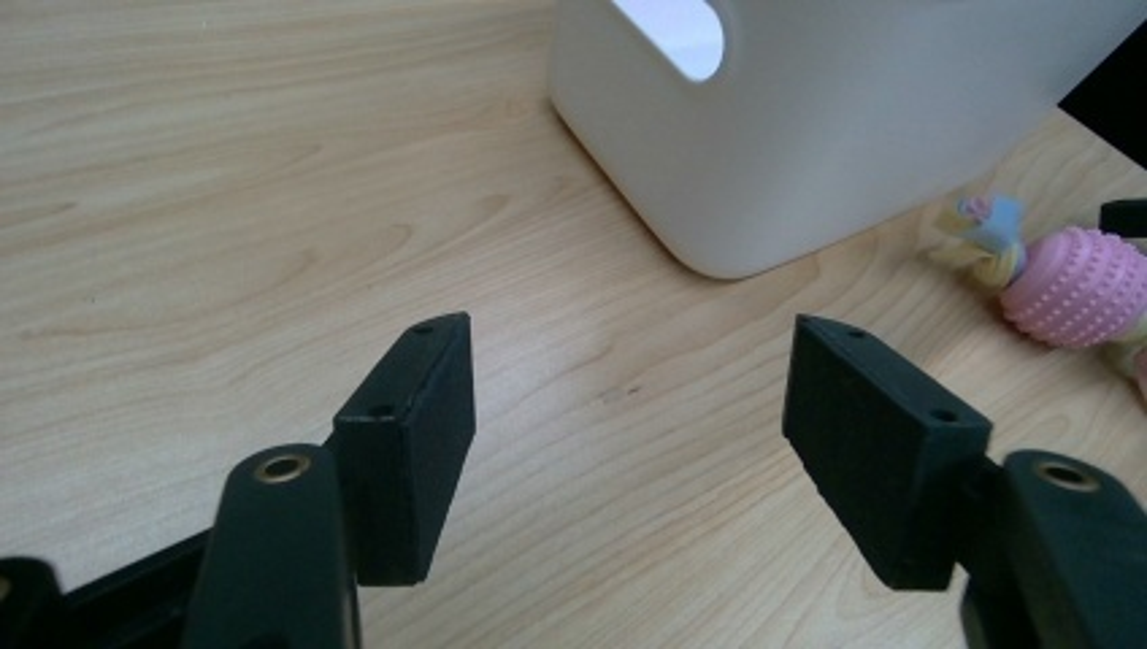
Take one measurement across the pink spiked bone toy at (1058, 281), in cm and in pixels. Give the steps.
Physical size ≈ 5.3 cm
Opposite edges: (1030, 333), (1086, 231)
Size in the image = √((1086 − 1030)² + (333 − 231)²) = 116 px
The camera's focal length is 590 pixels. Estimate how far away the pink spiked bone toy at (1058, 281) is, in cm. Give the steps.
Depth = focal length × physical size ÷ size in the image = 590 × 5.3 ÷ 116 = 27.0 cm
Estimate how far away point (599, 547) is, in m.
0.205
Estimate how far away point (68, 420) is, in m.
0.191
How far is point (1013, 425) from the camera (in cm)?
27.2
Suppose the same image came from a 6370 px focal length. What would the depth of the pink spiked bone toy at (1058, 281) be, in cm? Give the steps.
Depth = focal length × physical size ÷ size in the image = 6370 × 5.3 ÷ 116 = 291.0 cm
